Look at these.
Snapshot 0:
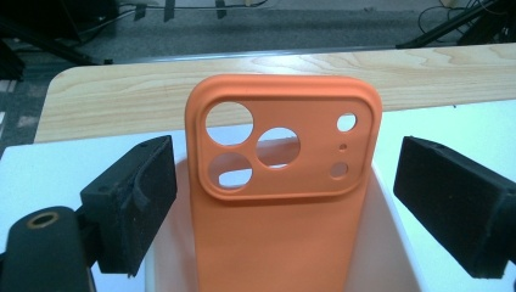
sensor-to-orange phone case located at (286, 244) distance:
10.4 centimetres
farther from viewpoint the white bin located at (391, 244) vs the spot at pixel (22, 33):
The spot at pixel (22, 33)
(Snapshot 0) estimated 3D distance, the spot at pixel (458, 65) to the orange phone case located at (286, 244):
35.4 centimetres
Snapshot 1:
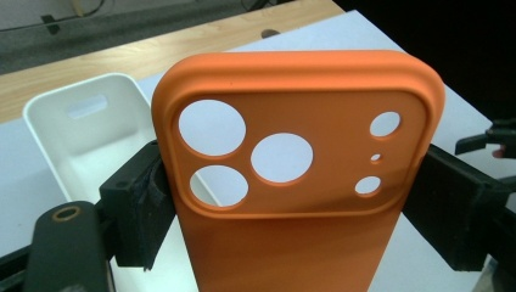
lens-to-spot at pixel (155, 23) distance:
147.2 centimetres
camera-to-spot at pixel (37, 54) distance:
120.7 centimetres
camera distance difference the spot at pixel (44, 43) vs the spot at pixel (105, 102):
88.7 centimetres
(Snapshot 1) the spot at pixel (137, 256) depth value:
7.1 centimetres
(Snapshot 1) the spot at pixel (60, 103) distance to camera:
25.6 centimetres
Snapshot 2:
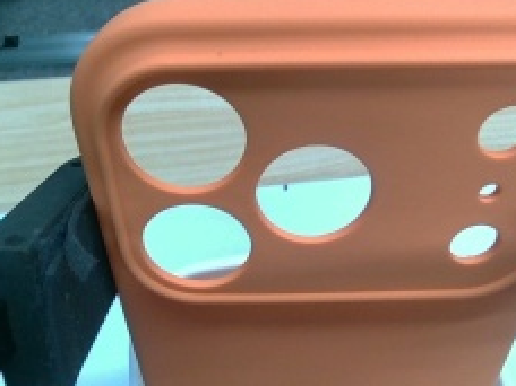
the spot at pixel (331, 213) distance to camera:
25.6 centimetres
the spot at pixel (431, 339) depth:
9.2 centimetres
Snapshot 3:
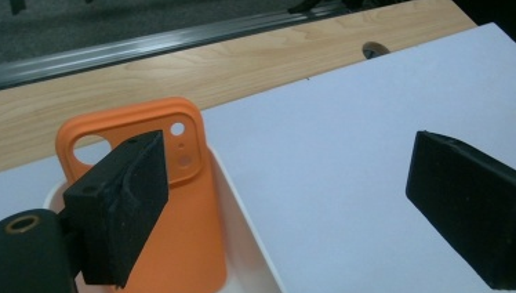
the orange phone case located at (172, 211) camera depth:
18.6 centimetres
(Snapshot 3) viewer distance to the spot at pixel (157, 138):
8.9 centimetres
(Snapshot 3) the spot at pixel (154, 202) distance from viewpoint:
8.6 centimetres
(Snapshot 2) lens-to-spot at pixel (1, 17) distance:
122.6 centimetres
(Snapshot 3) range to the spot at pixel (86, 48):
112.6 centimetres
